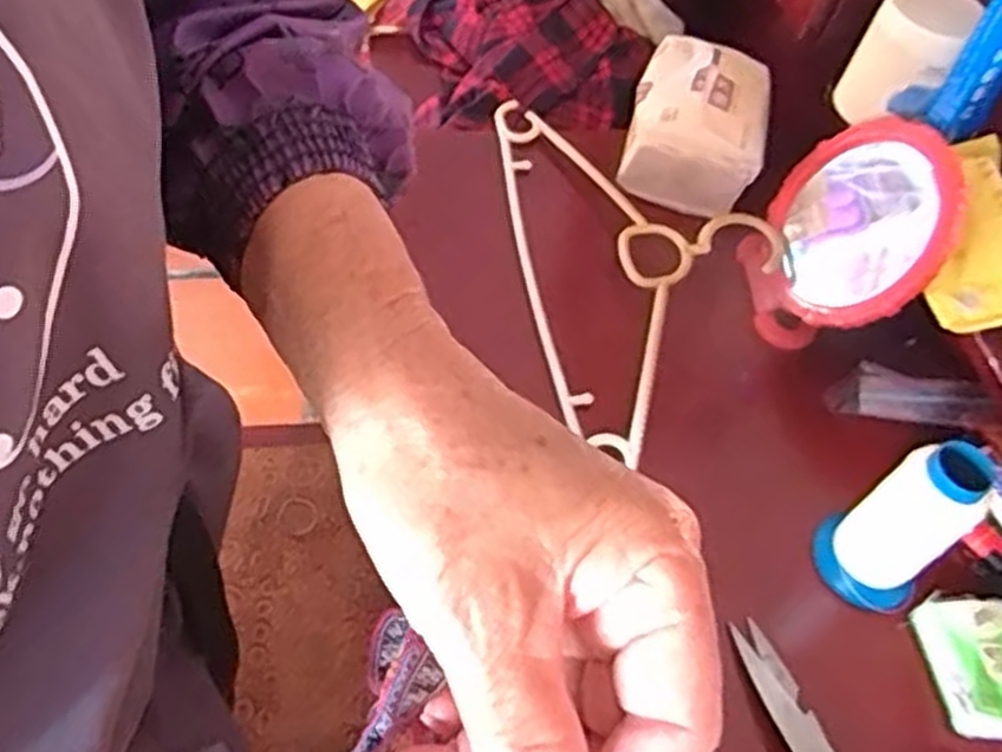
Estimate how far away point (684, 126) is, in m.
0.732
